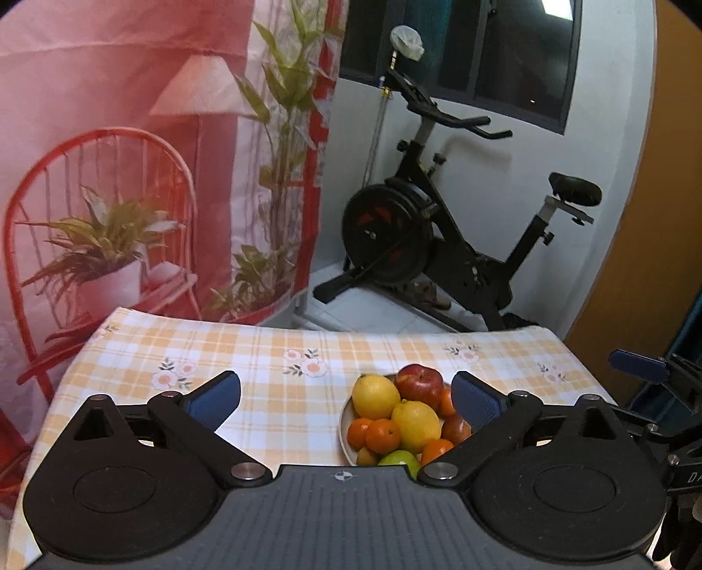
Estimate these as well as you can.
Say the depth of pixel x=341, y=196. Answer in a sentence.
Answer:
The z-distance from the camera to pixel x=341, y=196 is 157.0 centimeters.
what is distance of pixel x=76, y=372 to the camera
Answer in a sentence.
Answer:
Looking through the camera, pixel x=76, y=372 is about 34.7 centimeters away.
Which is nearer to us in this shot, pixel x=544, y=216 or pixel x=429, y=347? Answer in a sentence.
Answer:
Between pixel x=544, y=216 and pixel x=429, y=347, the one closer to the camera is pixel x=429, y=347.
How far is pixel x=535, y=321 from me, looking through this camera? Answer in a sentence.
Answer:
The picture puts pixel x=535, y=321 at a depth of 138.4 centimeters.
